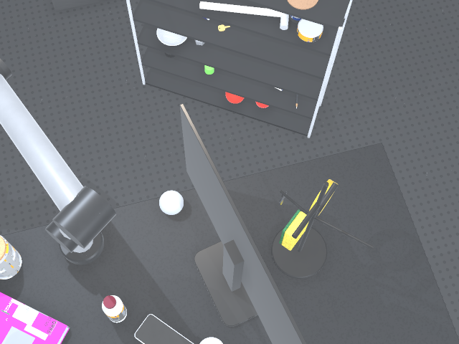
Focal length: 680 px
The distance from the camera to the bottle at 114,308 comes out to one hundred sixty-five centimetres.
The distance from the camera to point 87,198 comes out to one hundred thirty-seven centimetres.
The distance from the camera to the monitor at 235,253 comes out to one hundred fifty-four centimetres.
